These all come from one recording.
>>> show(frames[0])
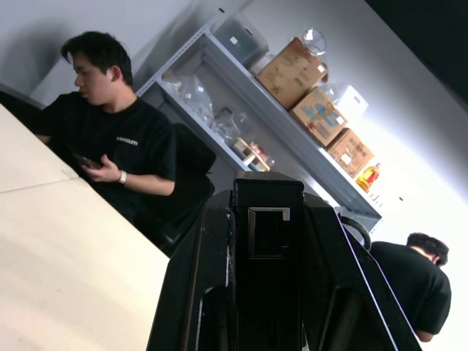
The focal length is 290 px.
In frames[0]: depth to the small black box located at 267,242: 3 in.
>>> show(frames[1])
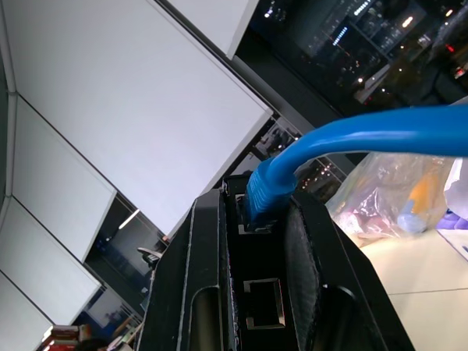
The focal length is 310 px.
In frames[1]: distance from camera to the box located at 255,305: 3 in.
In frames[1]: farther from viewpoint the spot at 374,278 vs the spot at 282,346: The spot at 282,346.
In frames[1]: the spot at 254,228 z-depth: 3 in.
